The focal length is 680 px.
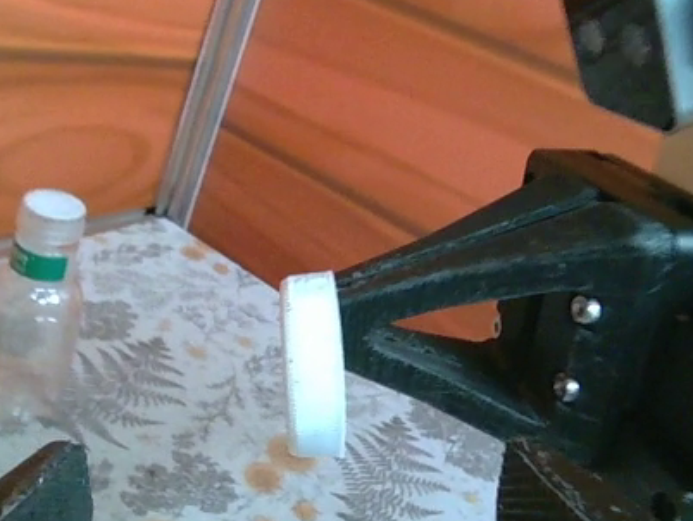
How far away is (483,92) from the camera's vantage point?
67.0cm

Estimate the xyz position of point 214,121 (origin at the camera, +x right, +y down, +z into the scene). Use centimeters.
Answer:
(-16.2, -17.0, 81.1)

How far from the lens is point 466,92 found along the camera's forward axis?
67.7 cm

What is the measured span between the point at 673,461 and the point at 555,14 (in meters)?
0.554

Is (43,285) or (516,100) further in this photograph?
(516,100)

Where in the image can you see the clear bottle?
(31, 321)

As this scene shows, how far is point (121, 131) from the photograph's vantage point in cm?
73.9

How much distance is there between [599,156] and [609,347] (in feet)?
0.234

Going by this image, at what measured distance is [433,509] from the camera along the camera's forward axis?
549 millimetres

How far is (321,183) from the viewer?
0.772m

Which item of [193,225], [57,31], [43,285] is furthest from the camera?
[193,225]

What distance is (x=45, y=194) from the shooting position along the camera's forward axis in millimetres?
407

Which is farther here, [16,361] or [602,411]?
[16,361]

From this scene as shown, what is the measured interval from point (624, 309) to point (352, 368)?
62 mm

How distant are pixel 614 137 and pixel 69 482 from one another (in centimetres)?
62.4

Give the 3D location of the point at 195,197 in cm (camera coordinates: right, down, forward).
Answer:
(-19.6, -8.2, 85.7)

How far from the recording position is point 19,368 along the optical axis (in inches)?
16.85

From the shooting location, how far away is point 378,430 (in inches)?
24.00
